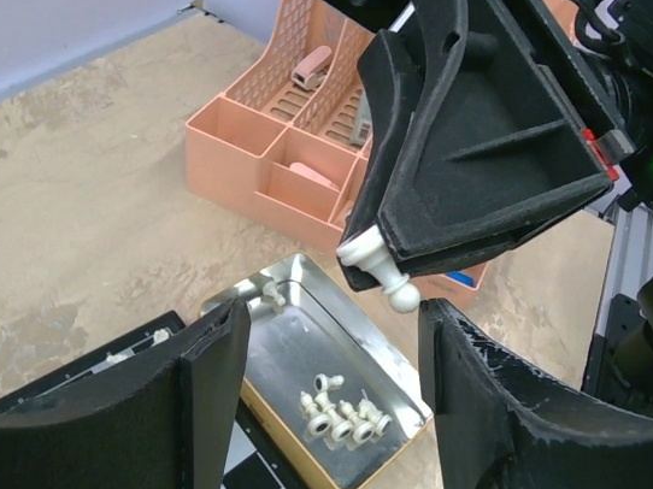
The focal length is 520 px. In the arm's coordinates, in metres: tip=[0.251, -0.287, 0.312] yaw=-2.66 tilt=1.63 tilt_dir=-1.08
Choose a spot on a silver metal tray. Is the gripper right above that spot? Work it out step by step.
Silver metal tray: pixel (315, 336)
Going straight down, the gripper lands at: (339, 311)
Offset right in the picture ≈ 0.022 m, after correcting for the viewing angle (in raw pixels, the point is left of the landing spot)
Offset up in the picture ≈ 0.179 m, after correcting for the viewing angle (in raw pixels, the point is below the landing spot)
Picture right, in the arm's axes = (cos(yaw), sin(yaw)) = (cos(-2.66), sin(-2.66)) = (-0.886, -0.463)
Picture up, in the arm's axes = (-sin(yaw), cos(yaw)) = (0.463, -0.886)
Move = offset right * picture right + offset up * picture up = 0.022 * (-0.886, -0.463) + 0.179 * (0.463, -0.886) = (0.063, -0.169) m
Goal = tip + move = (0.251, -0.287) + (0.063, -0.169) = (0.314, -0.456) m
Length of the move = sqrt(0.063^2 + (-0.169)^2) = 0.180 m
Lined up (within 0.02 m)? 0.180 >= 0.02, so no
